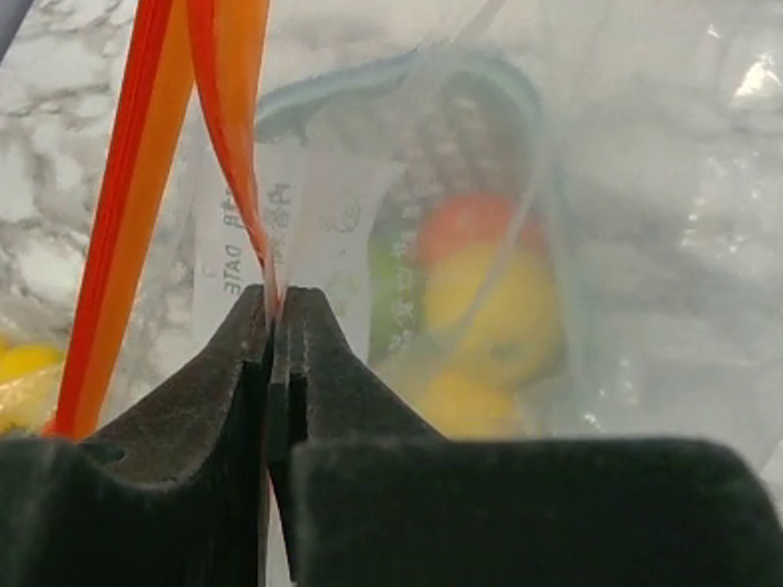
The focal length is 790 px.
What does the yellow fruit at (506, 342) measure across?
About 8.4cm across.
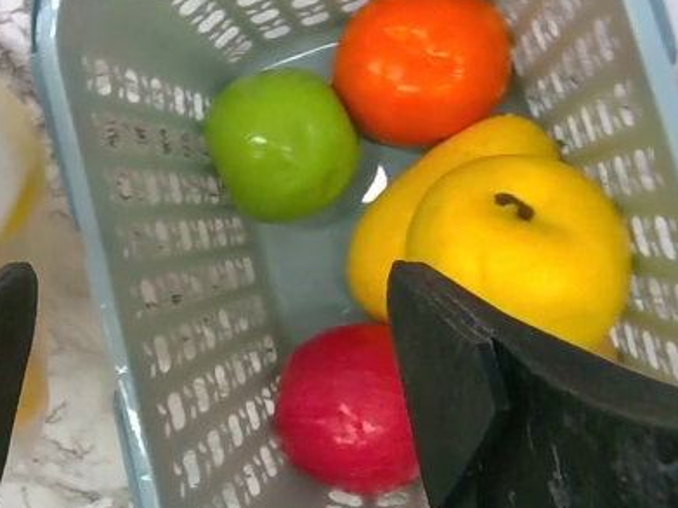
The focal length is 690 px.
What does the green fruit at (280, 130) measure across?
About 6.6cm across.
